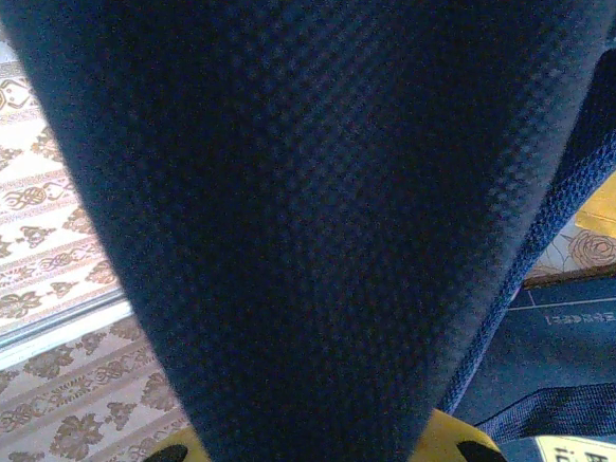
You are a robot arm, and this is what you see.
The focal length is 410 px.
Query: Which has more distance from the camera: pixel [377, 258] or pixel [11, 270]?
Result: The more distant is pixel [11, 270].
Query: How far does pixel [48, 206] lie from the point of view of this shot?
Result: It's 0.534 m away.
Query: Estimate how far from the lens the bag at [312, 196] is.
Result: Somewhere near 0.049 m.
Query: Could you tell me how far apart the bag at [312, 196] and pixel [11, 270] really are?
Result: Best guess: 0.674 m.
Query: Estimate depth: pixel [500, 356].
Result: 0.244 m from the camera.
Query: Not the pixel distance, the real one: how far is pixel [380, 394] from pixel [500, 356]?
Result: It's about 0.225 m.
